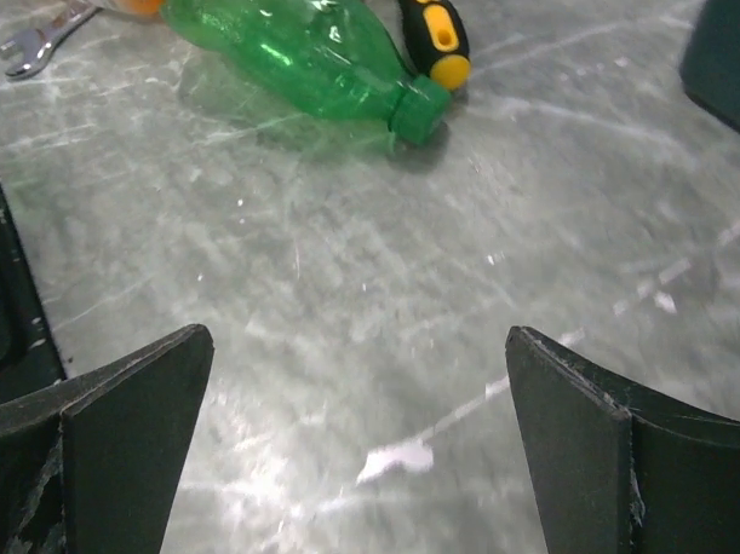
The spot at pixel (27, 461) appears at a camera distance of 7.4 cm.
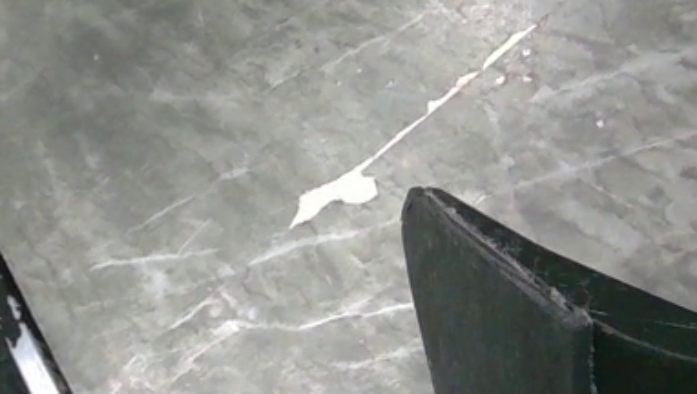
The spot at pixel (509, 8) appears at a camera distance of 30.5 cm.
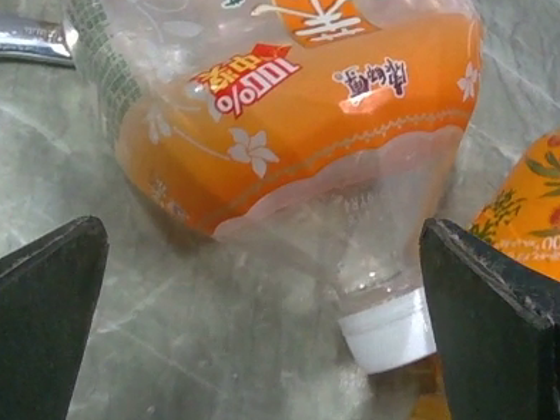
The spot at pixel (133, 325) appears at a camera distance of 18.5 cm.
